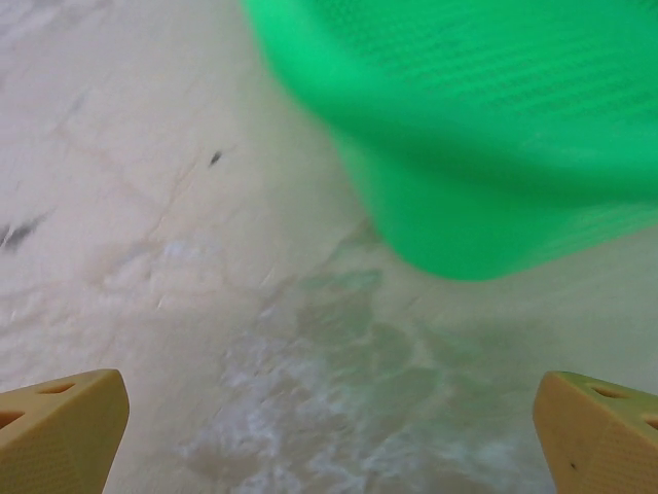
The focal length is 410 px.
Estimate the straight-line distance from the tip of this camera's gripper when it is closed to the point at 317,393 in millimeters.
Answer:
43

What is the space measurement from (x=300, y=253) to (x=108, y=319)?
0.254ft

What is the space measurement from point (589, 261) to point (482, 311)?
5.0 centimetres

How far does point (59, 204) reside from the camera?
0.188m

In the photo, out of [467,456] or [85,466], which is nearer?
[85,466]

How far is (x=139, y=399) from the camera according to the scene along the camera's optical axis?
135mm

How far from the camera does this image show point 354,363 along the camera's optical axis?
13.9cm

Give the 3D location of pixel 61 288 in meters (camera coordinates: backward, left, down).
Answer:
(-0.161, 0.107, 0.018)

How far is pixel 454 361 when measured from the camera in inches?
5.40

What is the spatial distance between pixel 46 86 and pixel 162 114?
0.086 meters

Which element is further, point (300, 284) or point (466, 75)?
point (466, 75)

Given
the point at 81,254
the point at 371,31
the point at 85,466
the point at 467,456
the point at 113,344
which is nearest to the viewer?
the point at 85,466

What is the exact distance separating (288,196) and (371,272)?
0.177 feet

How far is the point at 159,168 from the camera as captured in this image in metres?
0.199

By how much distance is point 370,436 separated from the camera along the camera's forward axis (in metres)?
0.125

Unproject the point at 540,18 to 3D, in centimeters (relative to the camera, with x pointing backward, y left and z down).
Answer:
(-25.3, -13.5, -14.3)

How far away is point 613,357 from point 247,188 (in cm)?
15.7

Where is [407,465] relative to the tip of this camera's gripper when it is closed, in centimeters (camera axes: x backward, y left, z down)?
(-2.6, -2.4, 3.2)

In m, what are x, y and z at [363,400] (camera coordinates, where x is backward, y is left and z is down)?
(-0.131, -0.012, 0.051)

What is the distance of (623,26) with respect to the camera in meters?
0.237

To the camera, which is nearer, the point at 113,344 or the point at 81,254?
the point at 113,344

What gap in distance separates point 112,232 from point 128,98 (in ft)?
0.328

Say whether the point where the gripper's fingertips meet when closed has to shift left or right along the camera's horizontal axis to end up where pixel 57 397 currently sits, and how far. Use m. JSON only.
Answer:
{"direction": "left", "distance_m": 0.052}

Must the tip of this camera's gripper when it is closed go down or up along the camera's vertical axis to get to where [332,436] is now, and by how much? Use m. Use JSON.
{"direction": "down", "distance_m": 0.026}

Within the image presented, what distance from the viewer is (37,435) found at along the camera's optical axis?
0.224ft

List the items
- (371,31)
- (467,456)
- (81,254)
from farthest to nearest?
(371,31) → (81,254) → (467,456)

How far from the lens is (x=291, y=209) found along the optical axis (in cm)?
17.9
